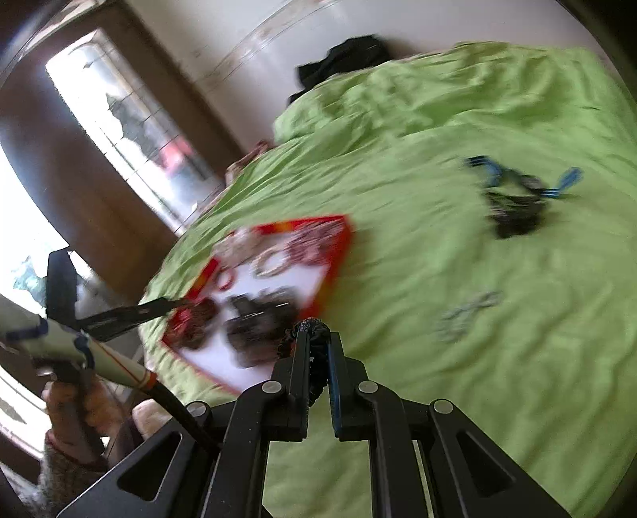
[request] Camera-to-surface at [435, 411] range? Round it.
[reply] approximately 0.06 m
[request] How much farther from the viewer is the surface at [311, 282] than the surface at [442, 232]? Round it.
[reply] approximately 0.05 m
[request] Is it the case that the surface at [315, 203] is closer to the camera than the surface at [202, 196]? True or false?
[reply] true
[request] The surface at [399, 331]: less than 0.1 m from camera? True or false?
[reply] false
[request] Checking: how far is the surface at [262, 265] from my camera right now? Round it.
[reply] approximately 0.38 m
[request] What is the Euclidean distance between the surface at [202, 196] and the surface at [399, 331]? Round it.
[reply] approximately 1.21 m
